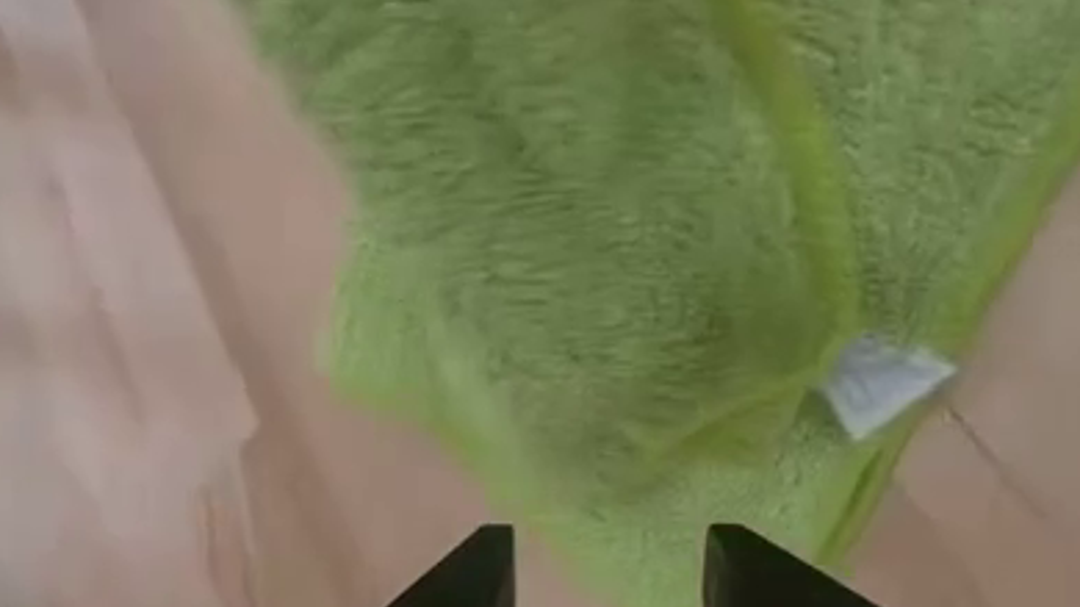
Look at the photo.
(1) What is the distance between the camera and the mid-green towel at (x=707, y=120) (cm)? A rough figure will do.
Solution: Roughly 17cm.
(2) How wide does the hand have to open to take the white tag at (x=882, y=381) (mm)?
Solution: It's about 18mm across.
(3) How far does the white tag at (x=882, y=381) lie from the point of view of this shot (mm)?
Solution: 160mm from the camera.
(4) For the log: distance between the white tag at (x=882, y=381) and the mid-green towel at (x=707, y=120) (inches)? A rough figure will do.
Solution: My estimate is 2in.
